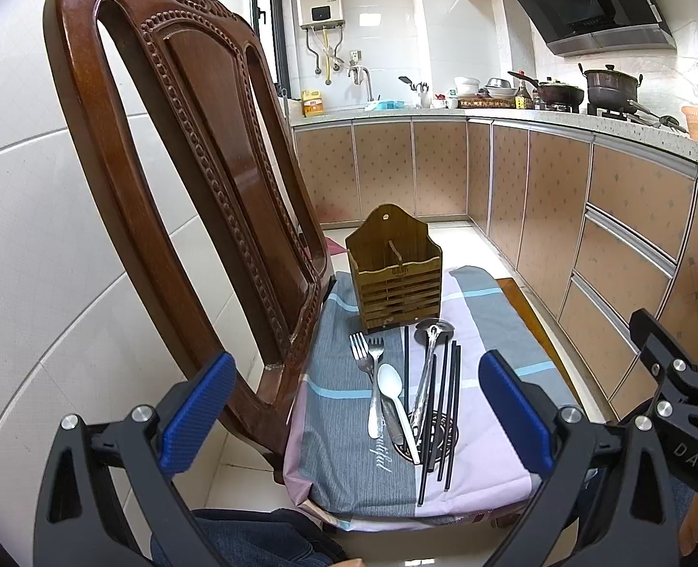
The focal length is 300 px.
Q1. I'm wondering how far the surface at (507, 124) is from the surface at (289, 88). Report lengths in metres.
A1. 1.760 metres

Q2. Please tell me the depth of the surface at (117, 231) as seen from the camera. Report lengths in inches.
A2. 6.5 inches

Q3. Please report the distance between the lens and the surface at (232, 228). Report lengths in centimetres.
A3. 29.8 centimetres

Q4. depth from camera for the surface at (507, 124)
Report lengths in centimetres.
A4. 114.0 centimetres

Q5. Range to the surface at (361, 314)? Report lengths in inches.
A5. 20.0 inches

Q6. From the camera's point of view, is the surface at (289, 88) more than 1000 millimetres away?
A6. Yes

